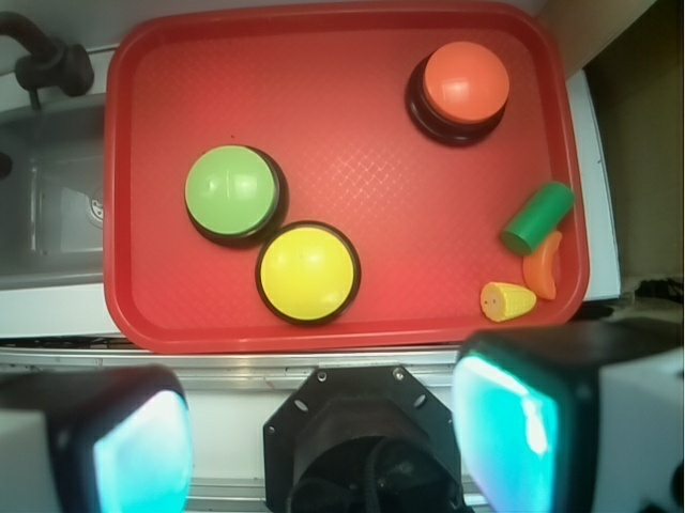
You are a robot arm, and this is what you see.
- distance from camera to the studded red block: not in frame
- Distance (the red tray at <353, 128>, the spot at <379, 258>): 11.6 centimetres
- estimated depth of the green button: 27.7 centimetres
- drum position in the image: no drum visible
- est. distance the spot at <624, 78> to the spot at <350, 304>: 32.4 centimetres
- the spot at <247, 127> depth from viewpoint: 31.3 centimetres
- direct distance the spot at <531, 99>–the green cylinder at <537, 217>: 11.9 centimetres
